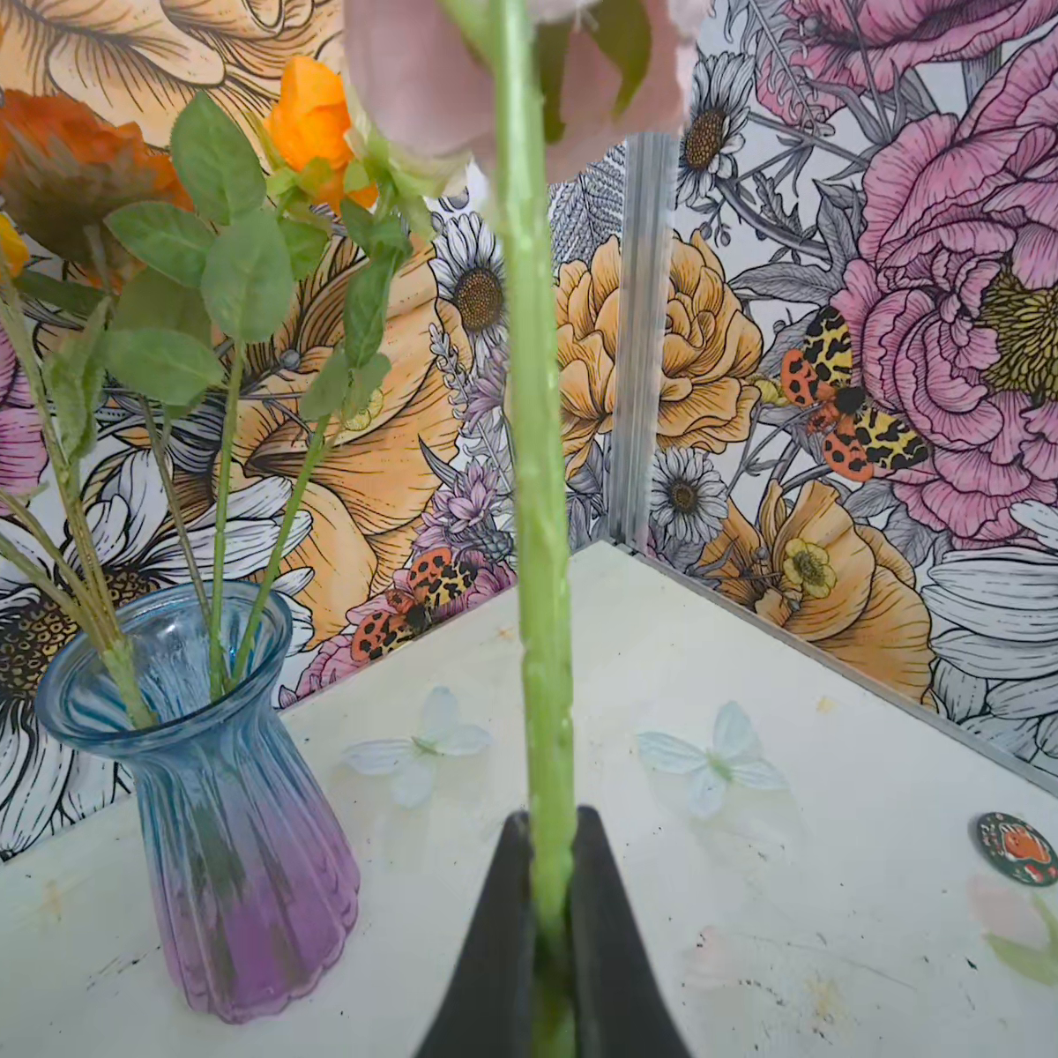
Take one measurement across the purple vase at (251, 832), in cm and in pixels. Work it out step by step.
Actual size ~ 22.9 cm
Edges: (133, 603), (323, 972)
Apparent size = sqrt((323 - 133)**2 + (972 - 603)**2) = 415 px
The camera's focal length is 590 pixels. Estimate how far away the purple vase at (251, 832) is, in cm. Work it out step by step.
Distance from the camera = focal length * actual size / apparent size = 590 * 22.9 / 415 = 32.6 cm
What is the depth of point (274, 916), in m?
0.32
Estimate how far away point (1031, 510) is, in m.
0.48
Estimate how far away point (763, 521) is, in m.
0.67
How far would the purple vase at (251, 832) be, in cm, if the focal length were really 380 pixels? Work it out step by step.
Distance from the camera = focal length * actual size / apparent size = 380 * 22.9 / 415 = 21.0 cm
